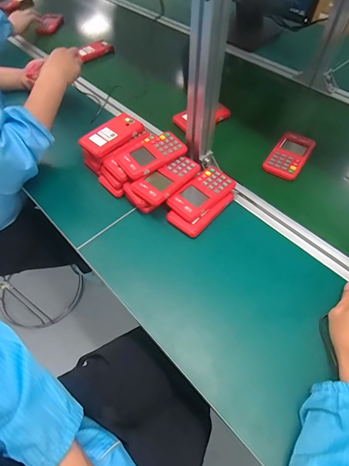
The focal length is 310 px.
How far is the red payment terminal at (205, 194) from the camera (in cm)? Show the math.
Edge pixels: (177, 213), (226, 174)
True size ≈ 11.8 cm
Size in the image = √((226 - 177)² + (213 - 174)²) = 63 px
Depth = focal length · true size / size in the image = 310 · 11.8 / 63 = 58.1 cm
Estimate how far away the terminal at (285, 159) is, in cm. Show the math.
Edge pixels: (302, 135), (276, 176)
True size ≈ 10.3 cm
Size in the image = √((302 - 276)² + (176 - 135)²) = 49 px
Depth = focal length · true size / size in the image = 310 · 10.3 / 49 = 65.2 cm
